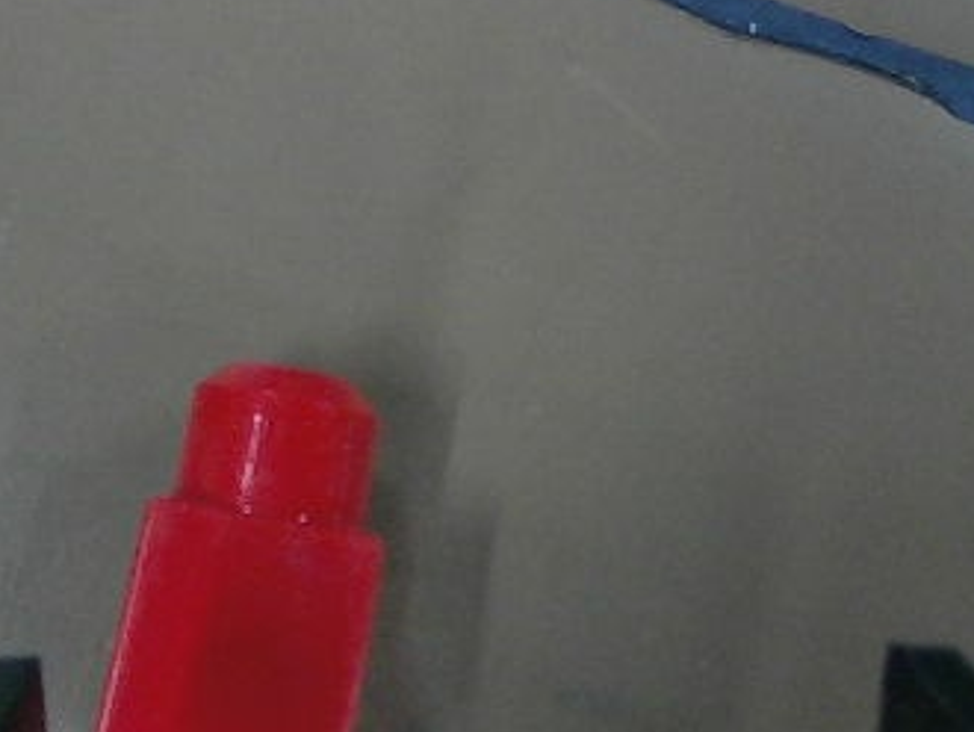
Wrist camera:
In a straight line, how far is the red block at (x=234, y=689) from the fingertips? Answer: 28 mm.
